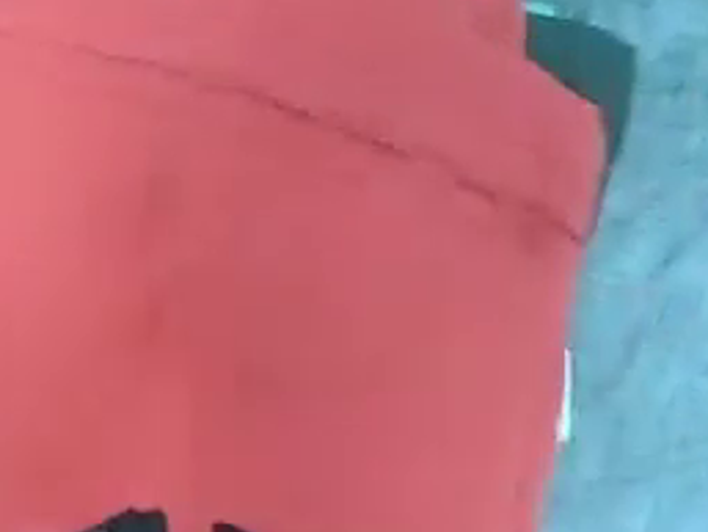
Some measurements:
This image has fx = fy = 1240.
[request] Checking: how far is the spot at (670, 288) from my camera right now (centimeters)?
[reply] 24.6 cm.
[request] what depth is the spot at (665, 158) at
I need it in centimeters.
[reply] 24.4 cm.
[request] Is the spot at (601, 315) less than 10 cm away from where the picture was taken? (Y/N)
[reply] N.
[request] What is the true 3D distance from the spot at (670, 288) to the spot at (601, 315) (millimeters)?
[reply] 15 mm.
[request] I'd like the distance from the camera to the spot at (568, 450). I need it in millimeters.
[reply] 244 mm.
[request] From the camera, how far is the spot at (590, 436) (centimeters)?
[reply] 24.5 cm.
